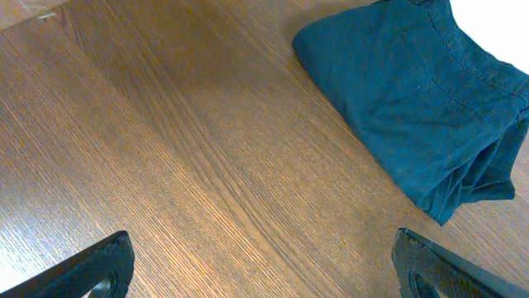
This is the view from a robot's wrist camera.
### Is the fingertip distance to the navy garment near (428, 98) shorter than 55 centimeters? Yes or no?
Yes

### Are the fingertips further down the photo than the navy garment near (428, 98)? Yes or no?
Yes

